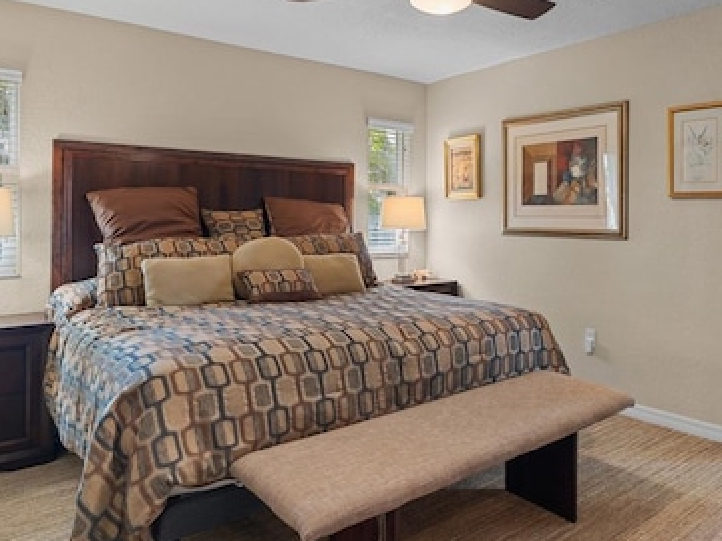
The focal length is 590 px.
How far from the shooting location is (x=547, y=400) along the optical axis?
250cm

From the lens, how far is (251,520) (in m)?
2.78

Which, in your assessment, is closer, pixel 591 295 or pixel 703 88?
pixel 703 88

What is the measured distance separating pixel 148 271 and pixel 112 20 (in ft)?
5.71

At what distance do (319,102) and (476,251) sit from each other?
1755 mm

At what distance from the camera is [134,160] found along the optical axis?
160 inches

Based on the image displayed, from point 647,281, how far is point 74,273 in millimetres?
3519

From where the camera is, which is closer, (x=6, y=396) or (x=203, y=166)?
(x=6, y=396)

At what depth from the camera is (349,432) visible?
7.40ft

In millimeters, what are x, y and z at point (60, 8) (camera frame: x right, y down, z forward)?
(-1749, -1572, 3803)

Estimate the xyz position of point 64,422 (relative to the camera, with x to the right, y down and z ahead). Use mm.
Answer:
(-1269, 657, 2971)

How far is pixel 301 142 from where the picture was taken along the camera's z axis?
15.5 ft

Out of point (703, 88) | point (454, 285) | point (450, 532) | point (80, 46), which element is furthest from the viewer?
point (454, 285)

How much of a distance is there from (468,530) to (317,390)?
0.89 metres

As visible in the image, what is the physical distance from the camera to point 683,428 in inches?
134

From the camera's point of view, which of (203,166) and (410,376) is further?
(203,166)

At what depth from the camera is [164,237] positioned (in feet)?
12.4

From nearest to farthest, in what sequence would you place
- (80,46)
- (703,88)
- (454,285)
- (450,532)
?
1. (450,532)
2. (703,88)
3. (80,46)
4. (454,285)

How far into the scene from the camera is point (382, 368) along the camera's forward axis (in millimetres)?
2532

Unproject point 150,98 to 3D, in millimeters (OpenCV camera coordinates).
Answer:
(-1347, -1143, 4135)

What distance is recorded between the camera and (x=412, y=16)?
3.56 metres

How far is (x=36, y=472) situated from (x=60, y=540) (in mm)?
772

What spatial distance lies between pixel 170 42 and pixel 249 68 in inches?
21.7
